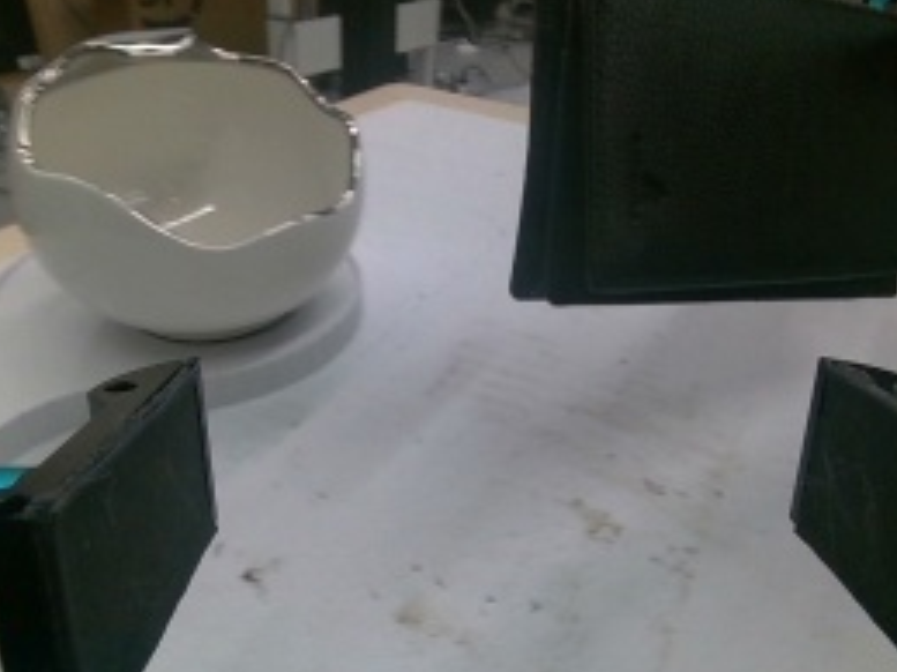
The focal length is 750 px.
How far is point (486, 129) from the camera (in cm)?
61.5
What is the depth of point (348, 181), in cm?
30.7
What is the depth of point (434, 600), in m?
0.230
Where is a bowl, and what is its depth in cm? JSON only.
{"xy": [185, 157], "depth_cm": 34.0}
